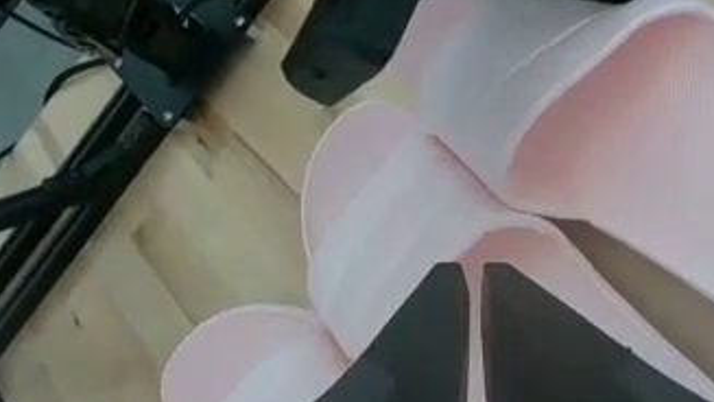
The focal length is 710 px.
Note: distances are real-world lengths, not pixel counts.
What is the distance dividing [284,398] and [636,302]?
212 mm

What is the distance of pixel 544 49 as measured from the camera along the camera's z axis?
0.887ft

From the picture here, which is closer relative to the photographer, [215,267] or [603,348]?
[603,348]

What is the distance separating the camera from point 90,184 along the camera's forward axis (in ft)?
2.193

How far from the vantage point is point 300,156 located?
0.582m

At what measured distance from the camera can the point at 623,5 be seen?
10.20 inches

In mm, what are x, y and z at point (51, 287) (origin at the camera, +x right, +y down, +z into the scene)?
(-285, 80, 701)

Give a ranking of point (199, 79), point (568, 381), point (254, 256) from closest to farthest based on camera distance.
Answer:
point (568, 381), point (254, 256), point (199, 79)

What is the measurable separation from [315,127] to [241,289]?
0.461 ft

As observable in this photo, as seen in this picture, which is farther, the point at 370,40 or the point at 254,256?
the point at 254,256

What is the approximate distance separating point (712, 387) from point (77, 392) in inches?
20.15

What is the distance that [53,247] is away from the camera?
69.5 centimetres

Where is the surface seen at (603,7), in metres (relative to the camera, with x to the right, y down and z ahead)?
(0.094, -0.074, 0.262)

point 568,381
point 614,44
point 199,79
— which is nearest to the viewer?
point 568,381

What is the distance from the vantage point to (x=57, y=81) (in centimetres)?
78.9

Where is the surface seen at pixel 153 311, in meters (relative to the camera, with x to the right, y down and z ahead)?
(-0.168, 0.091, 0.621)

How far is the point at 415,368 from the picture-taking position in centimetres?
7.2

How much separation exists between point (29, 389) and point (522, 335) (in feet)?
2.252

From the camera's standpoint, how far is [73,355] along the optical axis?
65.9cm

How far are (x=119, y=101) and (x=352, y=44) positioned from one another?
54.6cm

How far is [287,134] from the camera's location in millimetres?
597

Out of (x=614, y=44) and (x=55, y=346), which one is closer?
(x=614, y=44)

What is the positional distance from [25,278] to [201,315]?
0.222 meters
